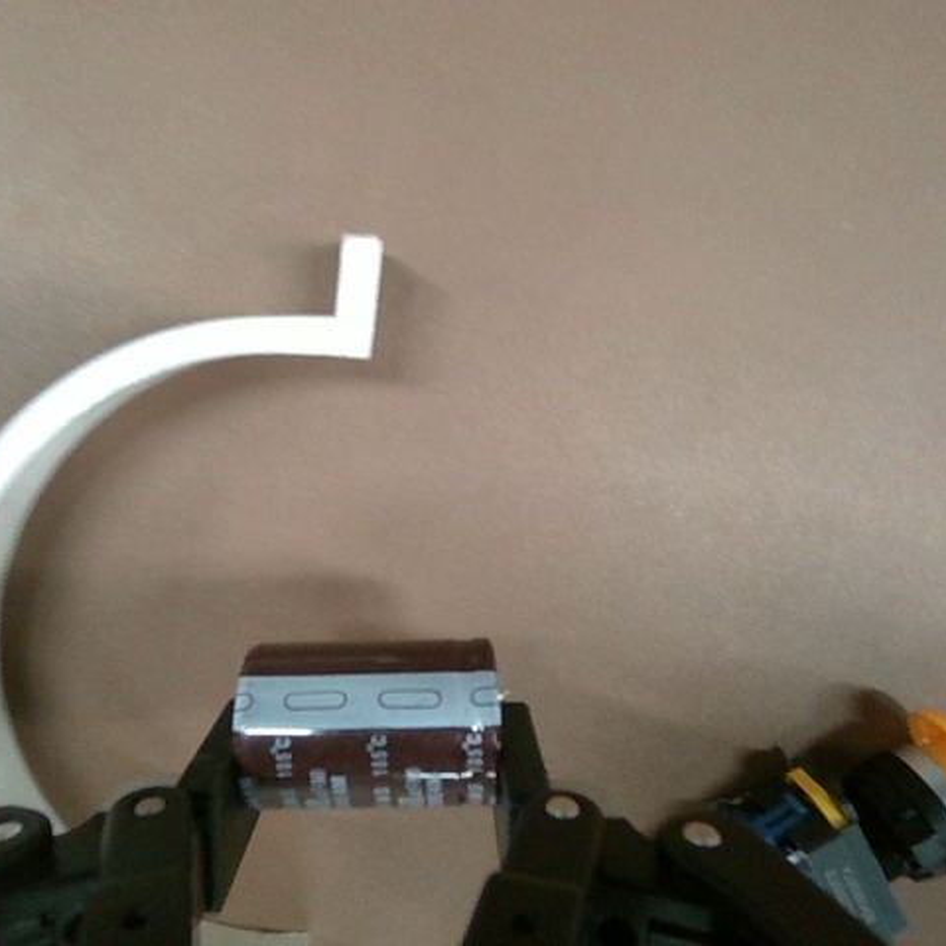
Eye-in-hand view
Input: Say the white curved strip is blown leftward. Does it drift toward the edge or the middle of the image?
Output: The edge
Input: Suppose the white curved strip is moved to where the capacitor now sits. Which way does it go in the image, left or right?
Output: Right
